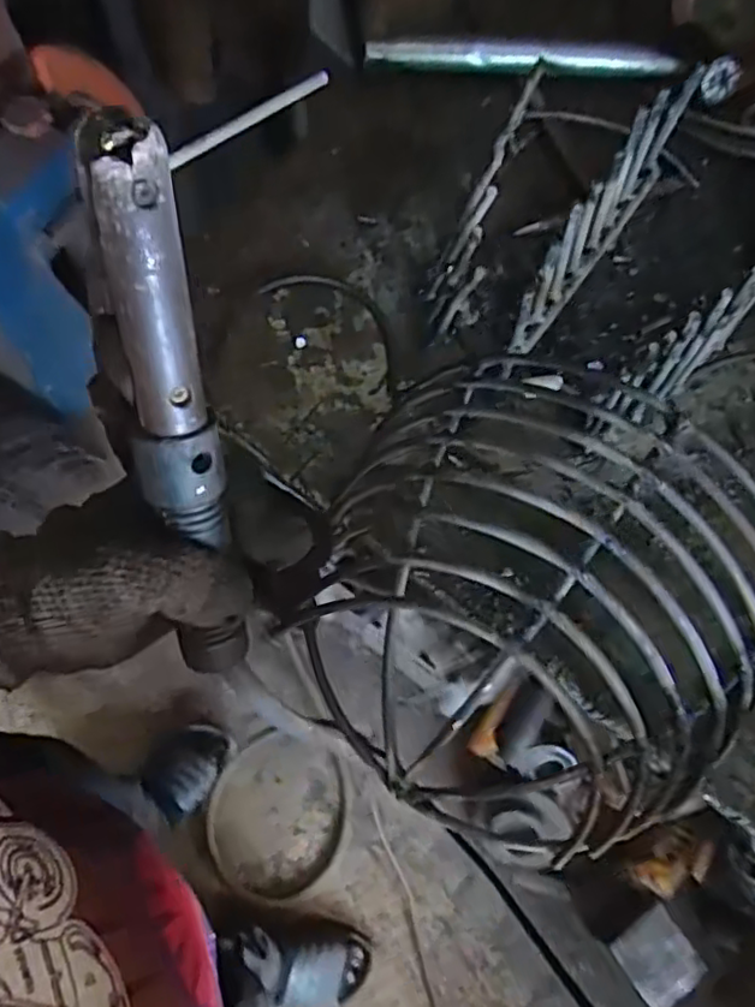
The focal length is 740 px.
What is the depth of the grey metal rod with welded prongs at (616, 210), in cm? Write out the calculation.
Edge pixels: (700, 66), (514, 354)
True span ≈ 17.7 cm
Span in the image = sqrt((700 - 514)^2 + (354 - 66)^2) = 343 px
Distance from the camera = focal length * true span / span in the image = 740 * 17.7 / 343 = 38.2 cm
